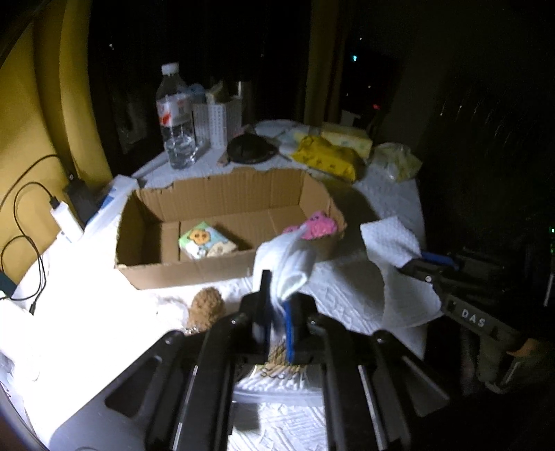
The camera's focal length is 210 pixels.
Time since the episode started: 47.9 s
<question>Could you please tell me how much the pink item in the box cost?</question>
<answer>I'm sorry, but I can't tell its price from the photo.</answer>
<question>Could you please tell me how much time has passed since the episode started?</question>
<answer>47.9 seconds have passed since the episode started.</answer>
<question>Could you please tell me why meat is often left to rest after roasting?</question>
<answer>Resting lets the juices settle back through the meat, so less is lost when it is carved.</answer>
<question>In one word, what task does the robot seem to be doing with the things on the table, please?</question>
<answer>Sorting</answer>
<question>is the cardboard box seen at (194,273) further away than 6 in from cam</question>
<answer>Yes.</answer>
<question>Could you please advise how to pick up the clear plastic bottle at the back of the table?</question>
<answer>Please grip it gently around the middle and keep it upright so that it doesn't get crushed or tip over.</answer>
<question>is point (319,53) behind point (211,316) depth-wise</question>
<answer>Yes.</answer>
